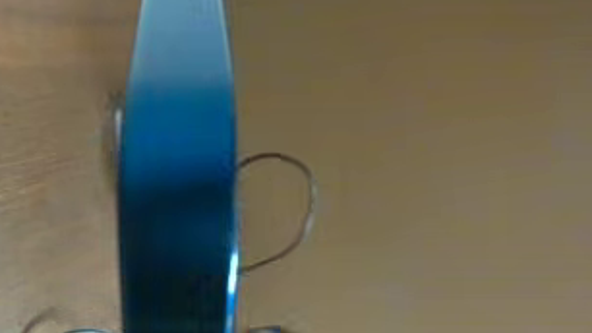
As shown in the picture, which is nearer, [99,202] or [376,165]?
[99,202]

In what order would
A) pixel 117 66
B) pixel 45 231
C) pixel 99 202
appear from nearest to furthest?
pixel 45 231
pixel 99 202
pixel 117 66

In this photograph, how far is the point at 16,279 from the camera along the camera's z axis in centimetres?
43.2

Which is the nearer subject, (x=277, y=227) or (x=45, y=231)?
(x=45, y=231)

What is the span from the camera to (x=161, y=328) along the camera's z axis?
58 mm

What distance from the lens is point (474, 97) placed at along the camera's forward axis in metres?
0.939

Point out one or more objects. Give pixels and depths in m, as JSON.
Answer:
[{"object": "phone", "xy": [178, 190], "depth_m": 0.054}]

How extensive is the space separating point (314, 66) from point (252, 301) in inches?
15.09

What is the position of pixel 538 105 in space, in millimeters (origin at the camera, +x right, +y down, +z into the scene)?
(325, -82, 927)

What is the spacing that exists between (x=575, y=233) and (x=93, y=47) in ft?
2.298

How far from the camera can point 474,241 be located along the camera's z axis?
3.119 ft

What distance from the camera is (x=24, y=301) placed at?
0.439 meters

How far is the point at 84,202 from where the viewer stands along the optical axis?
0.539m

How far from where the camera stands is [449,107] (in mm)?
944

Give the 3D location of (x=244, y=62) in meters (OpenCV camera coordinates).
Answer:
(-0.083, -0.162, 0.993)

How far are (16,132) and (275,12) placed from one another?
1.984 ft

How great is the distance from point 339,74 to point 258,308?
15.38 inches

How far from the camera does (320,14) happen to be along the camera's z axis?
38.21 inches
